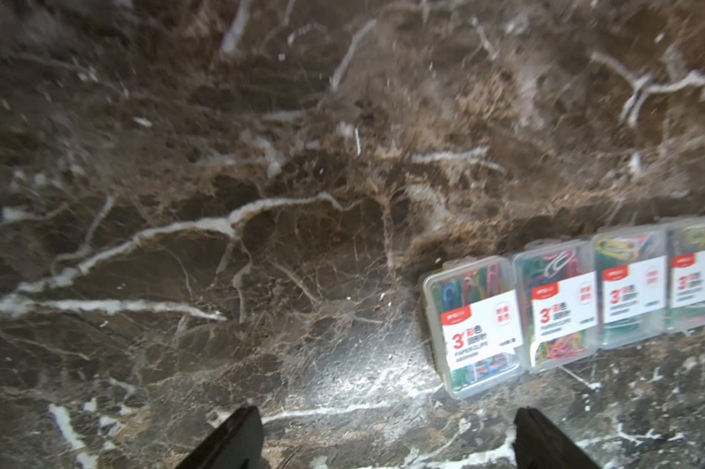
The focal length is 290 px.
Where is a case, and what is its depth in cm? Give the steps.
Location: (556, 261)
Endpoints: (552, 240), (560, 365)
Span in the image = sqrt((560 - 552)^2 + (365 - 240)^2) = 125 px
Actual span: about 7.3 cm
Distance from the camera = focal length * actual span / span in the image = 290 * 7.3 / 125 = 16.9 cm
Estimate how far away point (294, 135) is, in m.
0.155
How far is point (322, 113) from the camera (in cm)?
15.6
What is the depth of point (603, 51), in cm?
18.6
